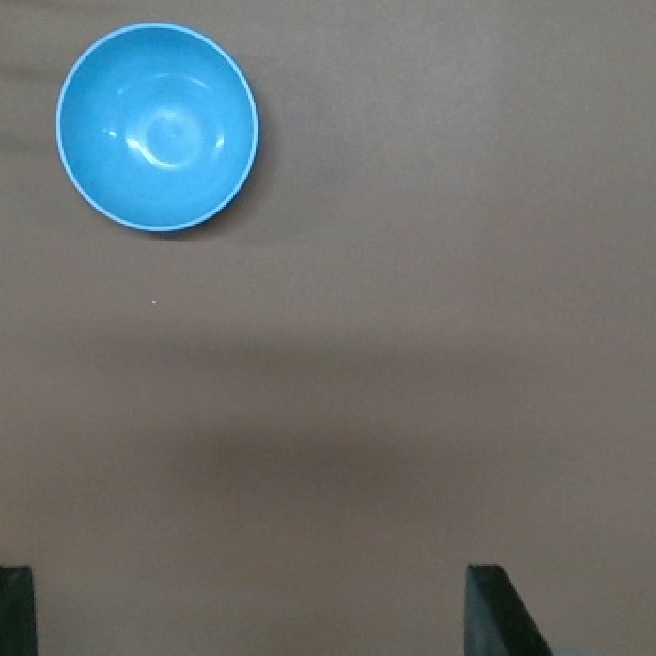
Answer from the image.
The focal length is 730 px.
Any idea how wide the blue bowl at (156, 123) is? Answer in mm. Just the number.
134
